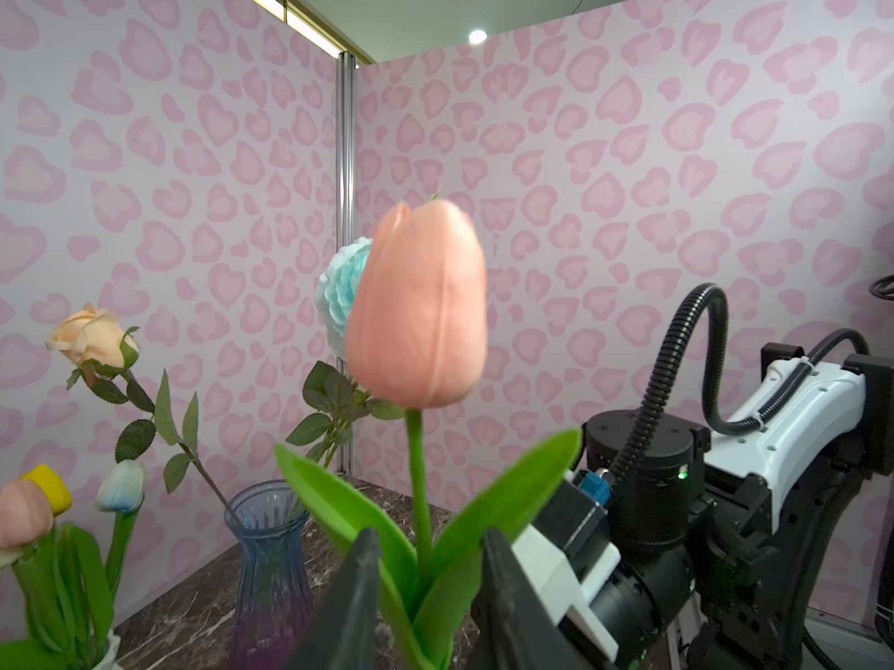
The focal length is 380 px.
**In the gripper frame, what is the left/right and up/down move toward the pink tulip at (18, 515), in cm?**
Left by 28.6 centimetres and down by 13.5 centimetres

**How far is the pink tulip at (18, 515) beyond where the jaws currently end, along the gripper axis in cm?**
About 11.7 centimetres

